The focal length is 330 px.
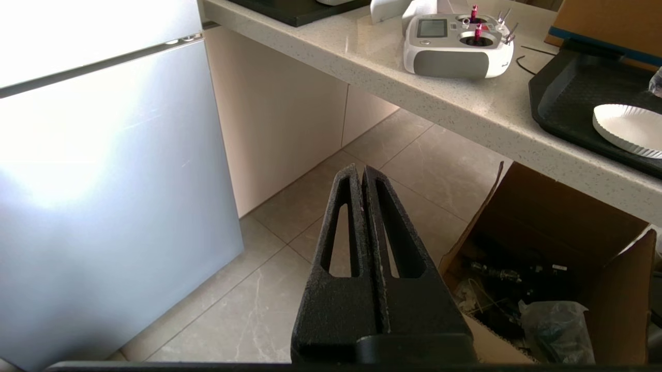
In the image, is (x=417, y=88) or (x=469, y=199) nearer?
(x=417, y=88)

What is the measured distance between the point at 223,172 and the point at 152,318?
50.9 centimetres

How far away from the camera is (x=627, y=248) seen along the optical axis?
1.019 meters

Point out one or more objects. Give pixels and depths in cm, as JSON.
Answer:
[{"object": "remote controller", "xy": [457, 43], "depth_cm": 47.6}]

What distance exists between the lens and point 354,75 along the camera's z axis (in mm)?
529

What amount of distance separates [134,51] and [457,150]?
1.528 meters

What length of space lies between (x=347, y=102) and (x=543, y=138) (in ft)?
3.457

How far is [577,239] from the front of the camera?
1076 millimetres

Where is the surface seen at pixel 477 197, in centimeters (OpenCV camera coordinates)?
(66.1, 5.7, 151.1)

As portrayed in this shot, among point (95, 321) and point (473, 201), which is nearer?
point (95, 321)

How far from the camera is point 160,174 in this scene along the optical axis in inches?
30.27

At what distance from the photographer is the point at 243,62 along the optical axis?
2.905 feet

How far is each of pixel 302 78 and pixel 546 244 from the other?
1.014 meters

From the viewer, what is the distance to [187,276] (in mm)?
1026

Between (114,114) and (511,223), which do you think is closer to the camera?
(114,114)

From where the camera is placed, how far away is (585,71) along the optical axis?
1.822 ft

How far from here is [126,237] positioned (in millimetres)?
782

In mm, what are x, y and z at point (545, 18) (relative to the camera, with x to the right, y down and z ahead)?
(483, -375, 742)
